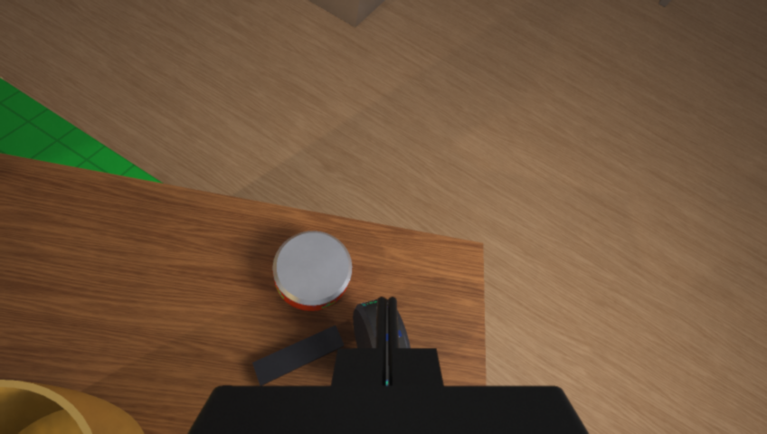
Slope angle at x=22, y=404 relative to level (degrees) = 84
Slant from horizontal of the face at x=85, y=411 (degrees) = 90
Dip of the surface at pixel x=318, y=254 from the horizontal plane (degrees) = 0
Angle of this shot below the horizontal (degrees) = 61
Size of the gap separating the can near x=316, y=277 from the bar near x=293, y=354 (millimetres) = 22
